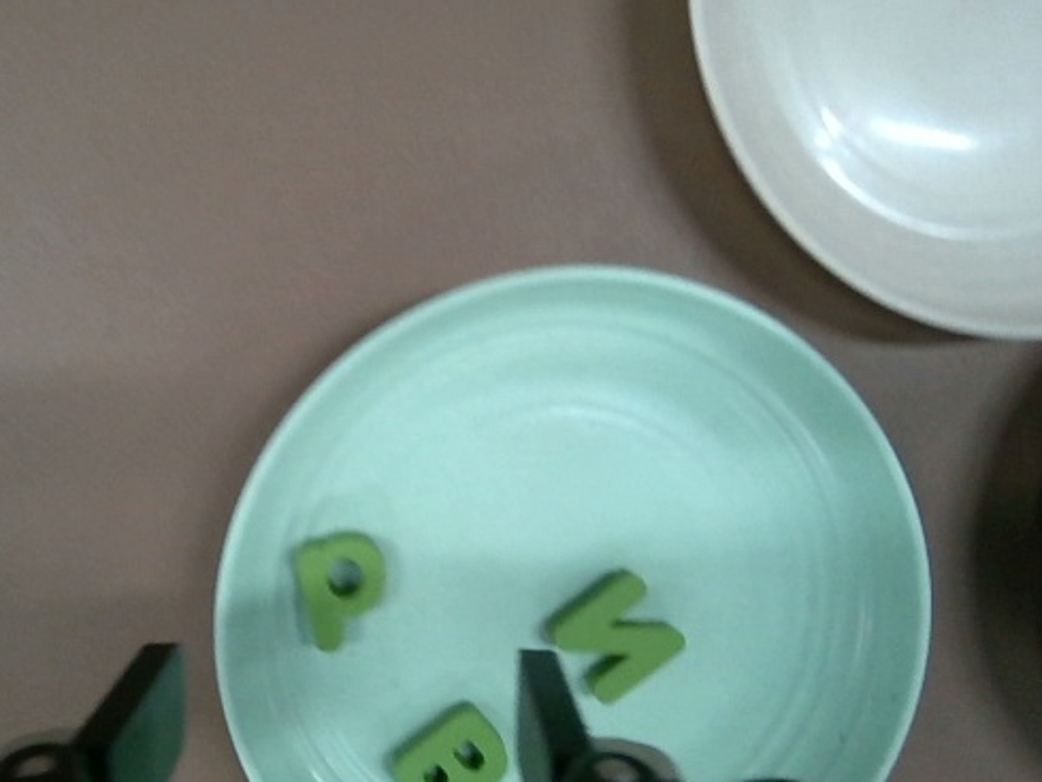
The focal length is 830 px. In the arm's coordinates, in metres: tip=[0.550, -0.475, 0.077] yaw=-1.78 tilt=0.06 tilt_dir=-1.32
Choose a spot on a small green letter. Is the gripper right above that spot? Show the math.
Small green letter: at (452, 757)
Going straight down, the gripper lands at: (352, 602)
Offset right in the picture: about 0.027 m
Offset up in the picture: about -0.047 m
Picture right, in the arm's axes = (cos(yaw), sin(yaw)) = (cos(-1.78), sin(-1.78)) = (-0.208, -0.978)
Picture up, in the arm's axes = (-sin(yaw), cos(yaw)) = (0.978, -0.208)
Move = offset right * picture right + offset up * picture up = 0.027 * (-0.208, -0.978) + (-0.047) * (0.978, -0.208) = (-0.052, -0.017) m
Target = tip + move = (0.550, -0.475) + (-0.052, -0.017) = (0.498, -0.492) m
Length of the move = sqrt((-0.052)^2 + (-0.017)^2) = 0.055 m
Lined up (within 0.02 m)? 0.055 >= 0.02, so no
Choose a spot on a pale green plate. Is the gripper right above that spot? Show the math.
Pale green plate: at (548, 429)
Going straight down, the gripper lands at: (352, 602)
Offset right in the picture: about 0.057 m
Offset up in the picture: about 0.046 m
Picture right, in the arm's axes = (cos(yaw), sin(yaw)) = (cos(-1.78), sin(-1.78)) = (-0.208, -0.978)
Picture up, in the arm's axes = (-sin(yaw), cos(yaw)) = (0.978, -0.208)
Move = offset right * picture right + offset up * picture up = 0.057 * (-0.208, -0.978) + 0.046 * (0.978, -0.208) = (0.033, -0.065) m
Target = tip + move = (0.550, -0.475) + (0.033, -0.065) = (0.583, -0.540) m
Length of the move = sqrt(0.033^2 + (-0.065)^2) = 0.073 m
Lined up (within 0.02 m)? 0.073 >= 0.02, so no
